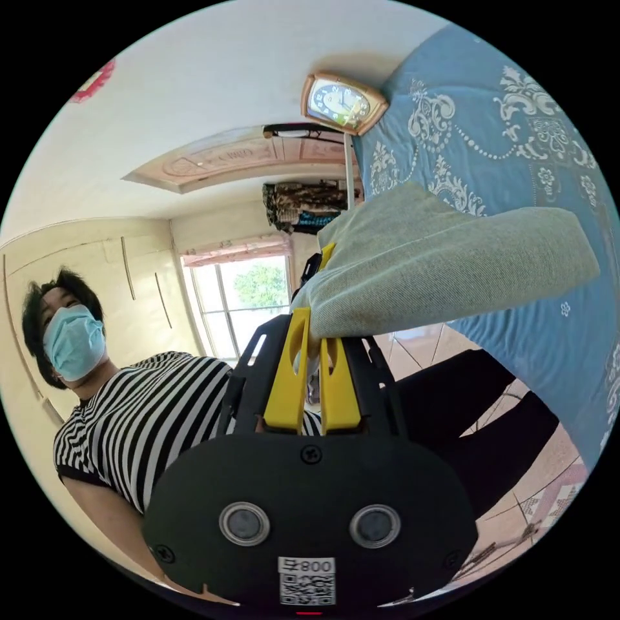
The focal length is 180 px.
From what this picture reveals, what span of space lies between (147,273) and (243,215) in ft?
7.407

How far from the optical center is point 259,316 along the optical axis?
173.22 inches

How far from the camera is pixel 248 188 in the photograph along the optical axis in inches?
97.82

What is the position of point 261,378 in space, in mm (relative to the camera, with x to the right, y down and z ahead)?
(-20, 26, 73)

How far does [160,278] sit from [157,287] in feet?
0.746

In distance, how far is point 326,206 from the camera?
230.6 cm

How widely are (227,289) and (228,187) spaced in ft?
7.752

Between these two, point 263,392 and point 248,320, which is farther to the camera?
point 248,320

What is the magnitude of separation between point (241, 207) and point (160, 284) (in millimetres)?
2314

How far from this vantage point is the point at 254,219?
3.310 m

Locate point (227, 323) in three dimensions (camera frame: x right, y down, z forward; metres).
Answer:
(-2.093, 0.177, 4.419)

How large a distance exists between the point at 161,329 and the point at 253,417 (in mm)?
4124

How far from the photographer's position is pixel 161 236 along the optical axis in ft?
9.604

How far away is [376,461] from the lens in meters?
0.042

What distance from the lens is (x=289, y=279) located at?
3.884 meters

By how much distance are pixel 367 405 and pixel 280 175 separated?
2.831 m

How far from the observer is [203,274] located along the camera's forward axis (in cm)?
390.8

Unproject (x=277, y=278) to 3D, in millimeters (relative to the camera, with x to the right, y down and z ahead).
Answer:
(-699, -873, 3976)

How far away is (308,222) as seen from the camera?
8.623 feet

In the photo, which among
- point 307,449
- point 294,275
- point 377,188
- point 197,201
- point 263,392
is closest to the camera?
point 307,449

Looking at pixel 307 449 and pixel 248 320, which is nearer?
pixel 307 449

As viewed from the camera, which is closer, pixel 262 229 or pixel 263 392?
pixel 263 392

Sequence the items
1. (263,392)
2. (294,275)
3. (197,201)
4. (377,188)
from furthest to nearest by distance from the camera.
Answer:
(294,275) → (197,201) → (377,188) → (263,392)
